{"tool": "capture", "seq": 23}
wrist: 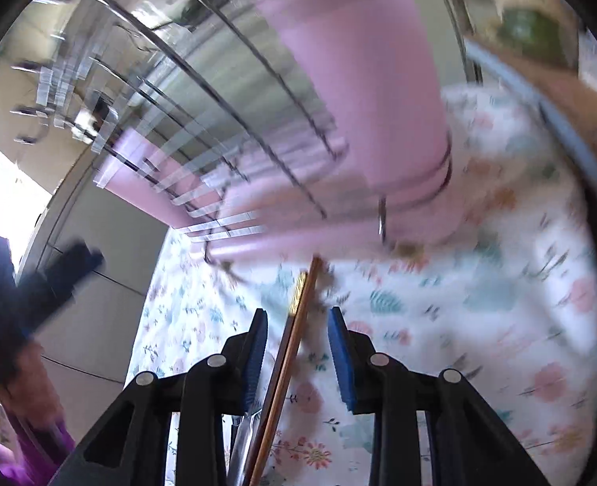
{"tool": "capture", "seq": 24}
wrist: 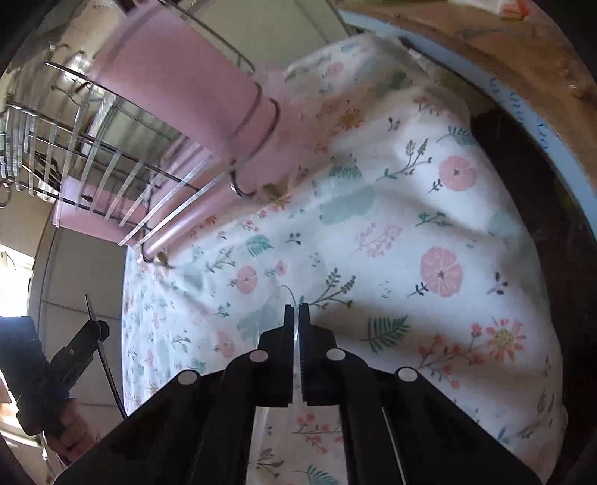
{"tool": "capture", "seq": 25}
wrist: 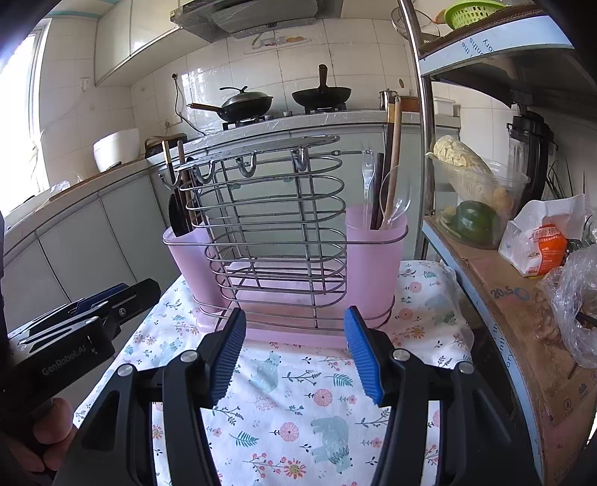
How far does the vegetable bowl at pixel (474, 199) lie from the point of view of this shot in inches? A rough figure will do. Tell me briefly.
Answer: I'd say 14 inches.
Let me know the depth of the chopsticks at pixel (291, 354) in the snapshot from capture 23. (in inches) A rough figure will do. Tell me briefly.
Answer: 6 inches.
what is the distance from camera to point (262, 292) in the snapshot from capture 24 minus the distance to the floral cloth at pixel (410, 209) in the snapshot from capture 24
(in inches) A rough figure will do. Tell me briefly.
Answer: Roughly 2 inches.
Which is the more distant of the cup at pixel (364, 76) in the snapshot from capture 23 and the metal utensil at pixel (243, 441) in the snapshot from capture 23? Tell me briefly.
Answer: That would be the metal utensil.
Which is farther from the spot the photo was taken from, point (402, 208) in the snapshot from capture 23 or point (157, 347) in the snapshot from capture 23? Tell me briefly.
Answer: That would be point (157, 347) in the snapshot from capture 23.
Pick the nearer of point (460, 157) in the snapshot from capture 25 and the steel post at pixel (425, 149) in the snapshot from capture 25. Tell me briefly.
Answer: Going with point (460, 157) in the snapshot from capture 25.
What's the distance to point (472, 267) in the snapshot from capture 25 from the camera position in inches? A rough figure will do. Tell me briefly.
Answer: Depth: 12 inches.
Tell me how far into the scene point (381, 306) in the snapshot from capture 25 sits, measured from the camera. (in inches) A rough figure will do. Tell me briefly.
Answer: That's 9 inches.
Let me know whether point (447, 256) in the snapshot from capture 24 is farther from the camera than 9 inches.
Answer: no
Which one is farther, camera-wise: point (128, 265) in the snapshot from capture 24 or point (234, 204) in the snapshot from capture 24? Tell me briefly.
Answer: Point (128, 265) in the snapshot from capture 24.
